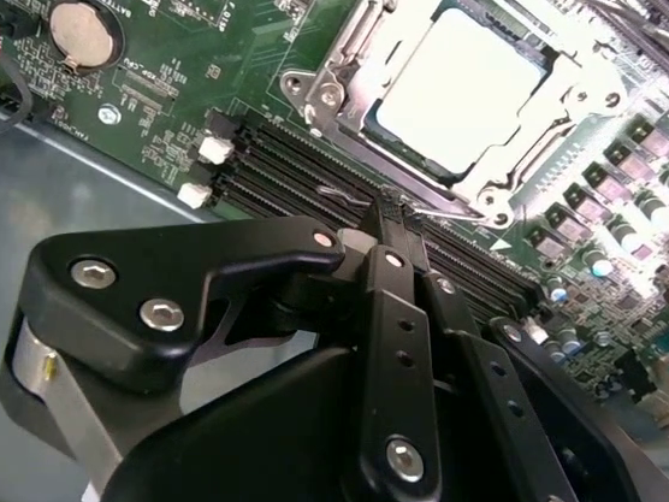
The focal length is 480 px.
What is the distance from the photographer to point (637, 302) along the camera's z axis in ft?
0.664

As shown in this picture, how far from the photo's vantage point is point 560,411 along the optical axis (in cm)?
9.7

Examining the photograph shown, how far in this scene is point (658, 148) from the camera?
16.0 centimetres

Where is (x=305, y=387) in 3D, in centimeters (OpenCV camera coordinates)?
(-0.5, 2.2, 7.6)

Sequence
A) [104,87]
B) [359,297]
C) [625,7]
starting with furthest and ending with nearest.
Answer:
[104,87]
[625,7]
[359,297]

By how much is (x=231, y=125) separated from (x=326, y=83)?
34mm

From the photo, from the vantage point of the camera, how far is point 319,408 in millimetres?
73

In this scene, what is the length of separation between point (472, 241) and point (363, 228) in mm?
62

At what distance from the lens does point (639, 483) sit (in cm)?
8.0

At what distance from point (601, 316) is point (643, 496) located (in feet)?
0.490

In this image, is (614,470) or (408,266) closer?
(614,470)

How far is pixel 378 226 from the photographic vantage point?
142 mm

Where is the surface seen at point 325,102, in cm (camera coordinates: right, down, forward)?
(-0.3, -5.0, 16.3)

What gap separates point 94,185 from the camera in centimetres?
17.6

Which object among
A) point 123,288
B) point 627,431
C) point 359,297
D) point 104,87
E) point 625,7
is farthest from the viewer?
point 627,431

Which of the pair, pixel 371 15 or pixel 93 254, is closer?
pixel 93 254

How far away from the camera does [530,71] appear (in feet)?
0.493

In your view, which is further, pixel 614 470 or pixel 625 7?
pixel 625 7

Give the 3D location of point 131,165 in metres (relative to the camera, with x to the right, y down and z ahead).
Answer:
(-0.079, -0.033, 0.189)

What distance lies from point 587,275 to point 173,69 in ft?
0.594

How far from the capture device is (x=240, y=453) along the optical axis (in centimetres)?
6.1

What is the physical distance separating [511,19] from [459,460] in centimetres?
13.2

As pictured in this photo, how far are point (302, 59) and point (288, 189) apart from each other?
48 millimetres
